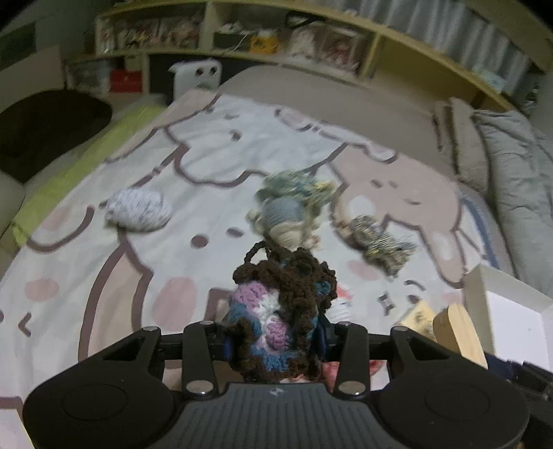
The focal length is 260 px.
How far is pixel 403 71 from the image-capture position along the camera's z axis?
0.918 m

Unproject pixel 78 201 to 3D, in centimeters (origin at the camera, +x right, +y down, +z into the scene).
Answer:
(-26.2, -6.7, 26.4)

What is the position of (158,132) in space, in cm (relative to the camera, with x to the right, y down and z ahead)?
(-21.5, -22.0, 40.1)

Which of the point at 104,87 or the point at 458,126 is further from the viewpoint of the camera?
the point at 104,87

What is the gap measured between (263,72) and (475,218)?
830mm

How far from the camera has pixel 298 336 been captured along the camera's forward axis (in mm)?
118

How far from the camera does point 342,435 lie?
1.72 inches

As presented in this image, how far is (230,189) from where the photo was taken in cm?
35.3

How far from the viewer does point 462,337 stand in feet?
0.604

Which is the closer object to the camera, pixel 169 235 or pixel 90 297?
pixel 90 297

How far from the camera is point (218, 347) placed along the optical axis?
10.2cm

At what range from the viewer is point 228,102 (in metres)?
0.511

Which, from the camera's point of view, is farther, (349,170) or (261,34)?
(261,34)

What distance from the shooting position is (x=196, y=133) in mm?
418

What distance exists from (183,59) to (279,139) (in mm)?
913

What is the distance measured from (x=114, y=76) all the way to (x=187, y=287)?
1.499 m

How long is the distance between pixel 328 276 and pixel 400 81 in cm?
132.9

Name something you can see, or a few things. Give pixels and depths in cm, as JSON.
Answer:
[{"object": "board", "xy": [456, 334], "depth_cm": 18.6}, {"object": "teal pouch", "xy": [293, 187], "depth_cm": 30.3}, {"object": "white crochet ball", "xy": [138, 211], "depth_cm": 24.9}, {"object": "grey-blue toy", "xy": [279, 214], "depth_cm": 29.7}]
